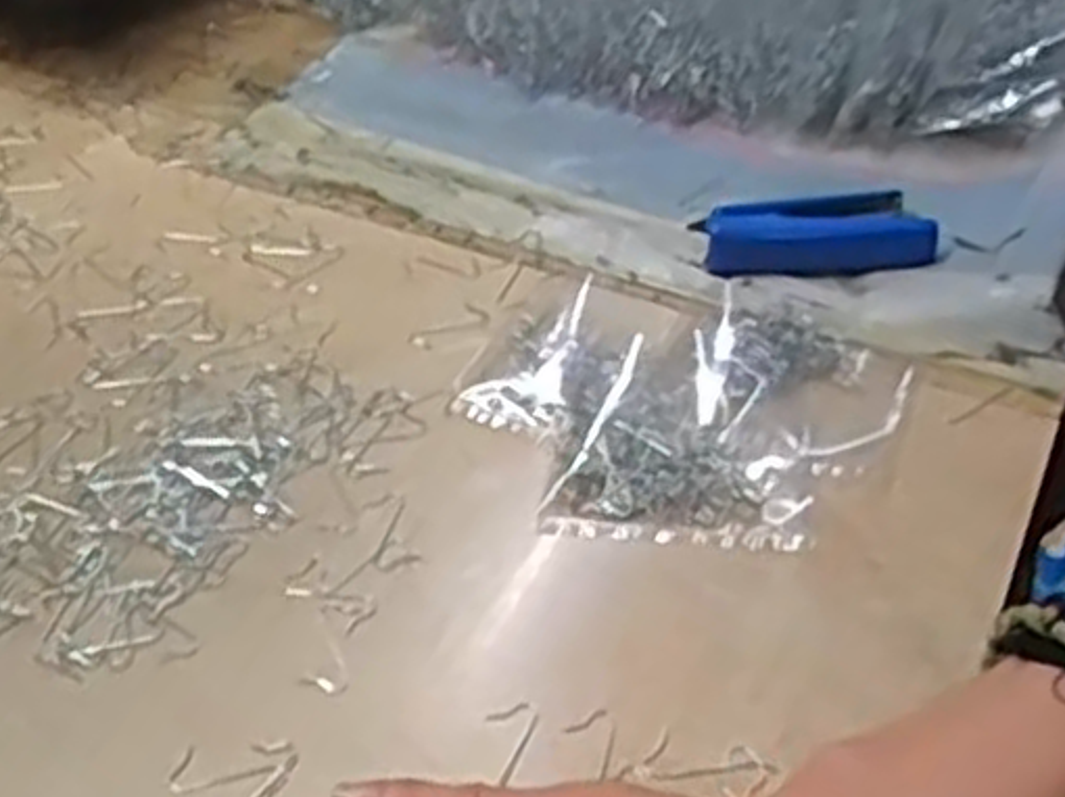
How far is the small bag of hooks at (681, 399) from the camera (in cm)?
55.3
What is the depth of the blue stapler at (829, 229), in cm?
62.7
